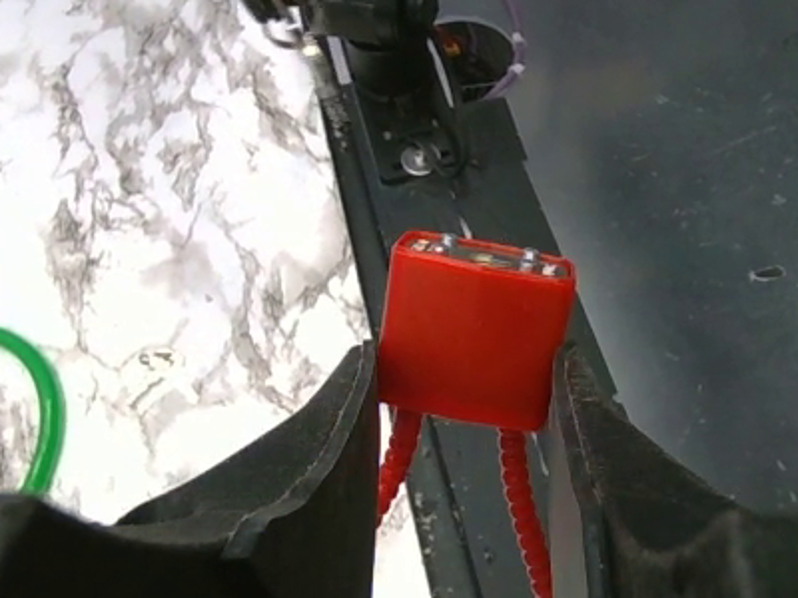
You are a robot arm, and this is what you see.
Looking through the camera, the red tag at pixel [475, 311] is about 5.4 in away.
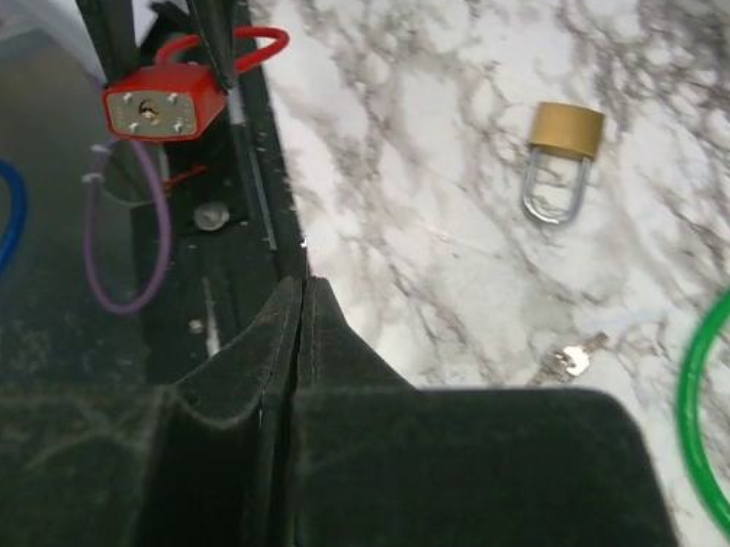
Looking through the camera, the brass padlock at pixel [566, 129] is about 19.0 in away.
